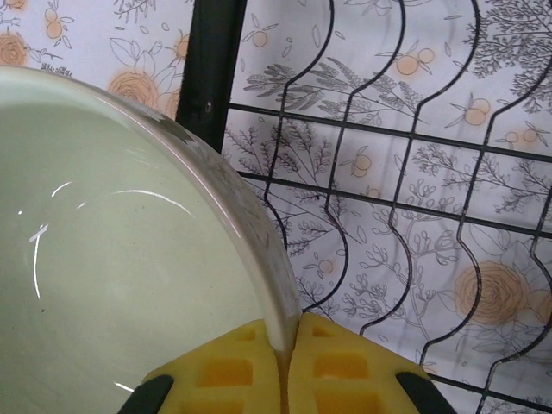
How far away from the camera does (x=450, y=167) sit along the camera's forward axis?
194 millimetres

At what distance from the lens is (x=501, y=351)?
0.201 m

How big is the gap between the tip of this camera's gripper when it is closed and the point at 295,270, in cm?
12.7

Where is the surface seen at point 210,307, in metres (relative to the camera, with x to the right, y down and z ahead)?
(-0.027, 0.040, 0.135)

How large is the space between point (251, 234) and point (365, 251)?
5.85 inches

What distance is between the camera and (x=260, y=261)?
0.077 metres

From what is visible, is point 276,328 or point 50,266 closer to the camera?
point 276,328

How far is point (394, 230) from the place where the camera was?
0.671ft

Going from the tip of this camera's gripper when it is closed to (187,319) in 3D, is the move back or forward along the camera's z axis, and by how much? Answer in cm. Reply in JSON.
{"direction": "forward", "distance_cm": 4.8}

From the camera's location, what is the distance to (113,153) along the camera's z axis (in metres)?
0.121

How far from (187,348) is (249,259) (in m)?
0.089

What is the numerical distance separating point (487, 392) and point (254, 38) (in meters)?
0.262

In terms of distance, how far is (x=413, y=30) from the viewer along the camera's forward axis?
0.620 ft

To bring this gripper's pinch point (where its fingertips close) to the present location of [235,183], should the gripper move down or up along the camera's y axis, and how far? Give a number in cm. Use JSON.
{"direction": "up", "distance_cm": 4.2}

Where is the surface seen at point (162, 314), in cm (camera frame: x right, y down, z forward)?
(-5.0, 4.6, 14.4)

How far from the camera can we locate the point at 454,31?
0.184m

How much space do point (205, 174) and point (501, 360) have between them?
223 mm

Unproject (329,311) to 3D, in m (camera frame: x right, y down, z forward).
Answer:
(0.033, 0.069, 0.220)

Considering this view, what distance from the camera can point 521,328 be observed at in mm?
197

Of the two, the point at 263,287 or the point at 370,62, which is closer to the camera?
the point at 263,287

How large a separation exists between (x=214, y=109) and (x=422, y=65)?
0.417 ft

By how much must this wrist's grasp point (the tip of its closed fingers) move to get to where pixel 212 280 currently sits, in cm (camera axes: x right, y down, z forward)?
(-2.7, -0.7, 3.9)

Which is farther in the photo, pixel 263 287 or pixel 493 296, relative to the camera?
pixel 493 296

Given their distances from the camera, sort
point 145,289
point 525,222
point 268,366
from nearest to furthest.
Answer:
point 268,366 → point 145,289 → point 525,222

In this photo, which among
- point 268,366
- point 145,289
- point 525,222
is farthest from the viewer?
point 525,222

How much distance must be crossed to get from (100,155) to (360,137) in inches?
5.58

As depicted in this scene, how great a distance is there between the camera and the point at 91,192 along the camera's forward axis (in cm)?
13.4
